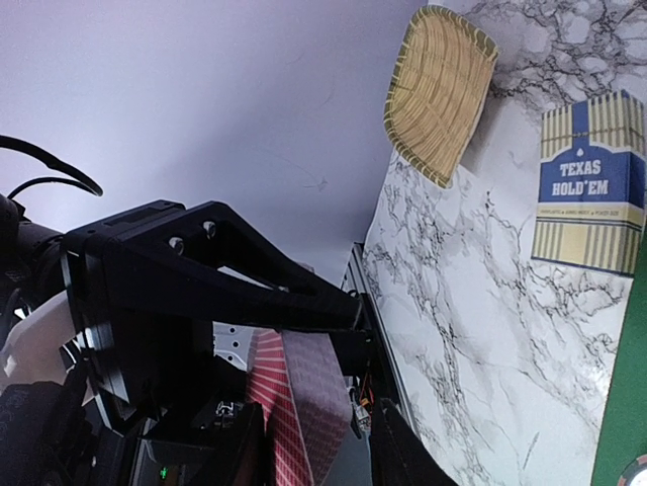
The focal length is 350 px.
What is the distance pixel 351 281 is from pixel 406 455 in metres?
0.557

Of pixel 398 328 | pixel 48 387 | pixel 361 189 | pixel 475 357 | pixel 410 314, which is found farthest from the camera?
pixel 361 189

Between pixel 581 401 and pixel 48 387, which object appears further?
pixel 581 401

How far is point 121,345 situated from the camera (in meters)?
0.106

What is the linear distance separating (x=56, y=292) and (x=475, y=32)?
0.319 metres

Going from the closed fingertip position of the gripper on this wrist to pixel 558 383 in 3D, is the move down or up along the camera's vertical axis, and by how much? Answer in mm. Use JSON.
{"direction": "down", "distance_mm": 31}

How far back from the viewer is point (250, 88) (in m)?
0.472

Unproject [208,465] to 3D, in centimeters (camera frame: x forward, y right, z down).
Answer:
(6.1, -2.3, 4.8)

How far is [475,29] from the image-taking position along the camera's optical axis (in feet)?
0.723

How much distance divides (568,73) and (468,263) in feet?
0.563

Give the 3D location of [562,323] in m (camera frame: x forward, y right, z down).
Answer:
(0.165, 0.145, 0.048)

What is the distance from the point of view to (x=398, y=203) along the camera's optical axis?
44.6cm

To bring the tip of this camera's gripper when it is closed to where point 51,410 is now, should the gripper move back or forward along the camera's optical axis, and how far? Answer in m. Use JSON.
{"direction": "back", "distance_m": 0.024}

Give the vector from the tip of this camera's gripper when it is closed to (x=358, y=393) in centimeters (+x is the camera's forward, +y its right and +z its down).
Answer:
(34.8, 5.7, 15.5)

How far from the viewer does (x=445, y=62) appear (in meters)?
0.321

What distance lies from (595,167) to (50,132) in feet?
2.281

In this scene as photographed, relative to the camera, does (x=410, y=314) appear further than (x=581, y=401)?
Yes

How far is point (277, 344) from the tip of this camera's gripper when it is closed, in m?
0.025

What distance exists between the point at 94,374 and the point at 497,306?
0.251m

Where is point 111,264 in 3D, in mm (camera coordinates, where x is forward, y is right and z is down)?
(93, -62, 7)

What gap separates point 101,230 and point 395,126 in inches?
14.59

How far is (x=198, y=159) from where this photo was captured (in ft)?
1.717

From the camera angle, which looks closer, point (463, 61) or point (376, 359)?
point (463, 61)

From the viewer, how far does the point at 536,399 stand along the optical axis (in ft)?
0.561

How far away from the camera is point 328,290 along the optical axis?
0.386ft

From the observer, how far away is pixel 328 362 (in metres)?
0.092

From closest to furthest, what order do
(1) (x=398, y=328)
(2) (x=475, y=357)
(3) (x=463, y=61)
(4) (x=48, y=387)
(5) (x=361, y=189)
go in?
(4) (x=48, y=387), (2) (x=475, y=357), (3) (x=463, y=61), (1) (x=398, y=328), (5) (x=361, y=189)
